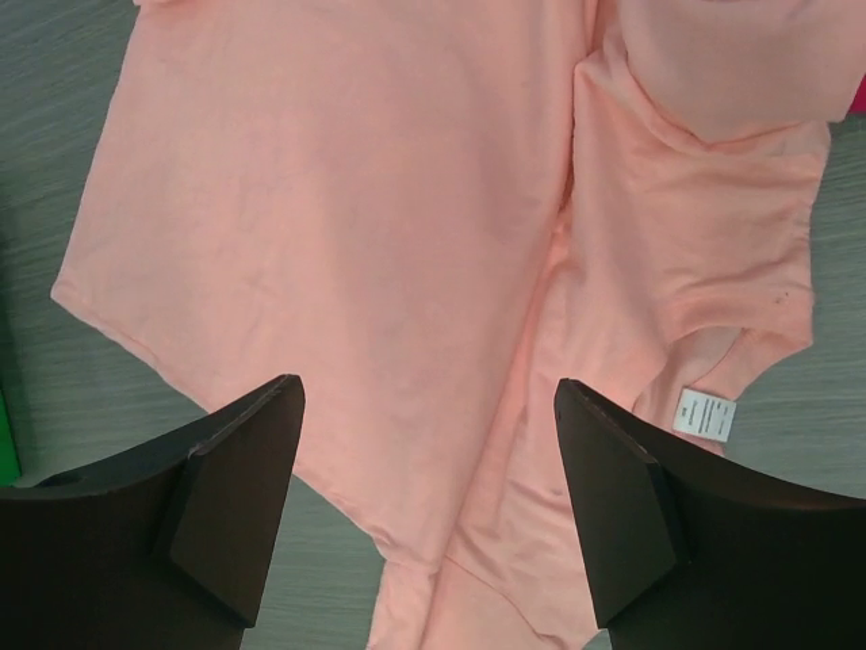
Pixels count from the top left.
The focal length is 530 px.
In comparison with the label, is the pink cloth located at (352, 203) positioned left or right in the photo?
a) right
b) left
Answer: b
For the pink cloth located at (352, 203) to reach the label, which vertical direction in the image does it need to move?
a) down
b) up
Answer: a
